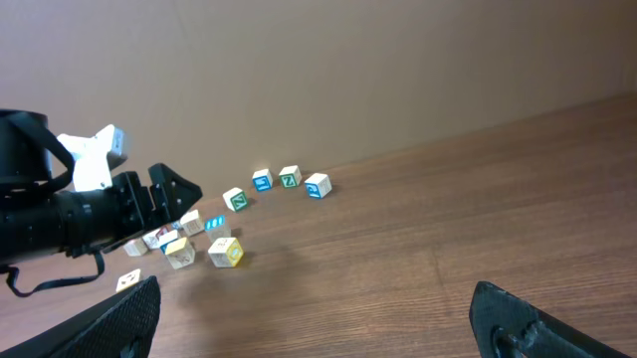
What's the depth to the spot at pixel (633,164)? Measure in cm.
Answer: Seen from the camera, the spot at pixel (633,164) lies at a depth of 38.5 cm.
The spot at pixel (228,231) is how far from the camera? Measure in cm.
Answer: In this image, the depth of the spot at pixel (228,231) is roughly 50.2 cm.
Does the spot at pixel (293,60) lie farther from the camera than the spot at pixel (629,262)?
Answer: yes
depth of the spot at pixel (448,314)
Measure in cm.
Answer: The estimated depth of the spot at pixel (448,314) from the camera is 28.2 cm.
